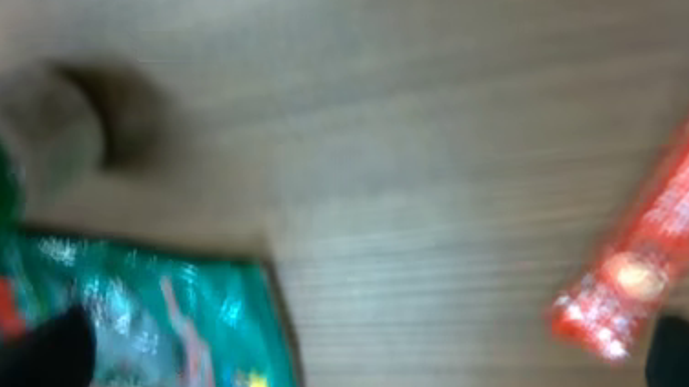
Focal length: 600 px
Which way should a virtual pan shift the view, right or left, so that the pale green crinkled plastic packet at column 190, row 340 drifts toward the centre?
left
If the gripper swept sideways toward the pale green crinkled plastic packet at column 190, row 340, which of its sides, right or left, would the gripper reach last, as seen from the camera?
left
